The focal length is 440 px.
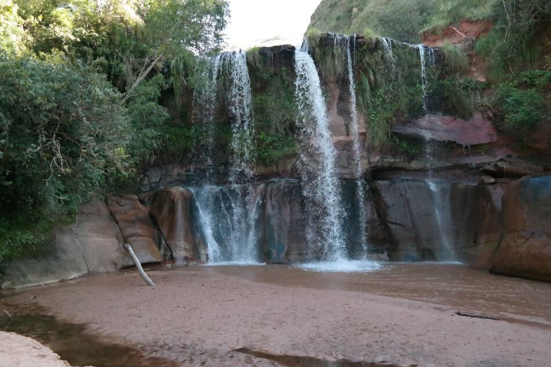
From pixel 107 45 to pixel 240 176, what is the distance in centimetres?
617

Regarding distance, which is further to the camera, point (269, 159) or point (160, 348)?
point (269, 159)

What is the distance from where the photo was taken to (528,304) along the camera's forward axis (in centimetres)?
756

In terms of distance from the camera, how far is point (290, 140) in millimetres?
15740

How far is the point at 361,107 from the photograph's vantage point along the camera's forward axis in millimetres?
15788

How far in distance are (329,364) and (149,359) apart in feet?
7.08

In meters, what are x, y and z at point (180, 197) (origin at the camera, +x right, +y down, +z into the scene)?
(-3.03, 0.45, 14.20)

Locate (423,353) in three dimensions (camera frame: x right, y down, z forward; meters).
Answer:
(1.77, 2.03, 5.27)

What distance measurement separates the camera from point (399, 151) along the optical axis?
1500 centimetres

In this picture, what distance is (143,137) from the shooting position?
1352 centimetres

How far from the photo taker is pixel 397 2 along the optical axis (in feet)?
86.0

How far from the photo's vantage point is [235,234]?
14.5 metres

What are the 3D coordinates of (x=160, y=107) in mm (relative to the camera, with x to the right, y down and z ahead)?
(-3639, -2399, 14003)

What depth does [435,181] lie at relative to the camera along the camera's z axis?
1426 cm

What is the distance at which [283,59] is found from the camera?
16375 mm

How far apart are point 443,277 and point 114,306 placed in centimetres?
725

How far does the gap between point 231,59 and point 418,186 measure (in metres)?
8.20

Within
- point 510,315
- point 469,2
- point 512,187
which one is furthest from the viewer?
point 469,2

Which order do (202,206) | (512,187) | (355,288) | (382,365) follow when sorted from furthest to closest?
(202,206), (512,187), (355,288), (382,365)

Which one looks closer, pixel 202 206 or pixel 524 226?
pixel 524 226

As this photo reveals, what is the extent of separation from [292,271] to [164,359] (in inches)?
259

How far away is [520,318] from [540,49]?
1154cm
